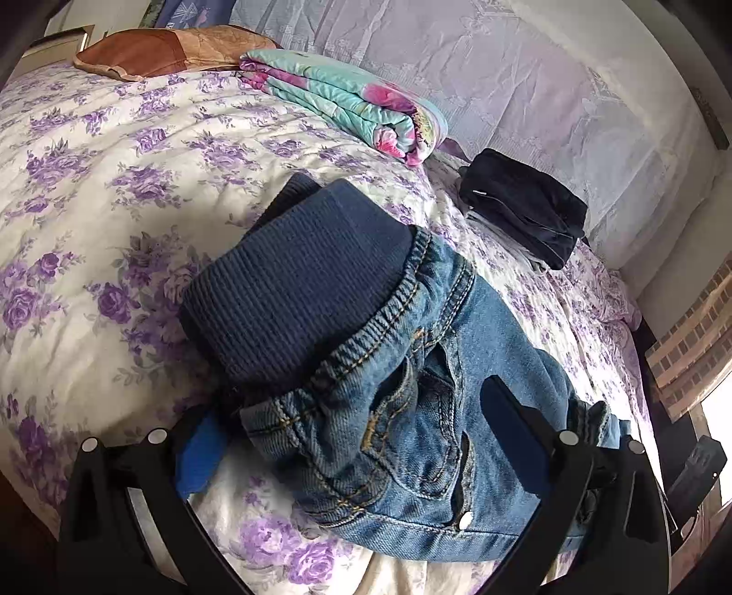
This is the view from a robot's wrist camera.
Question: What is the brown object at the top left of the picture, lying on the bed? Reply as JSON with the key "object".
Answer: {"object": "pillow"}

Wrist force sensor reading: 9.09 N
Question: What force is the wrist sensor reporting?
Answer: The wrist sensor is reporting a force of 9.09 N.

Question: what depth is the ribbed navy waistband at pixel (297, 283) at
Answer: 7.3 cm

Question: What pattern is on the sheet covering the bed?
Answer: The sheet has purple flowers with greyish leaves on a cream background.

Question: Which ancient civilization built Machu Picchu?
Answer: Machu Picchu was built by the Inca civilization.

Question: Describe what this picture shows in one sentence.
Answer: A black two-fingered gripper is positioned around a folded denim garment on a bed, with other folded fabrics farther back.

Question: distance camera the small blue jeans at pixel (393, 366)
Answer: 8.3 cm

